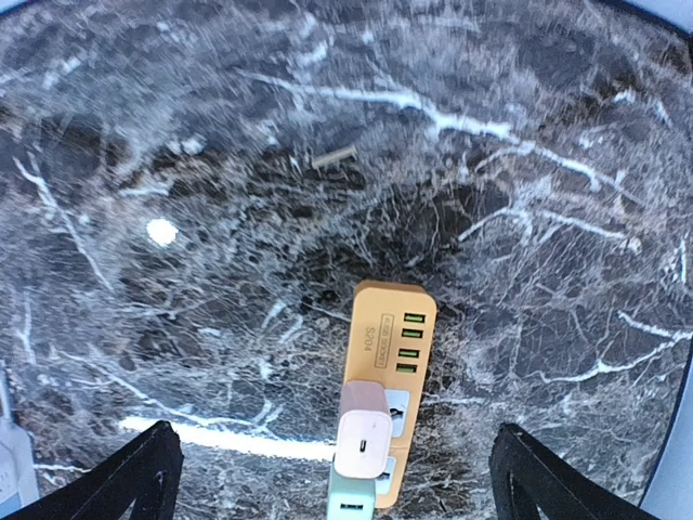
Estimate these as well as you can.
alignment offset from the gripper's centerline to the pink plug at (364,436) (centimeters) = 1 to the right, then 7 down
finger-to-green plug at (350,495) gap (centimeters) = 11
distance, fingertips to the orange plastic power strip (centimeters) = 12
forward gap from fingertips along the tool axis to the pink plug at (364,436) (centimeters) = 6
